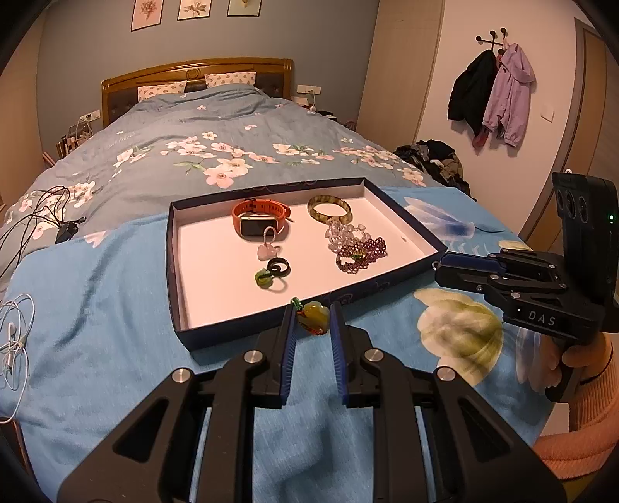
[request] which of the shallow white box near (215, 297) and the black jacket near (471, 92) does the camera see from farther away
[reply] the black jacket
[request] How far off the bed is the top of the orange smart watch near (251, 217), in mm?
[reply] approx. 24mm
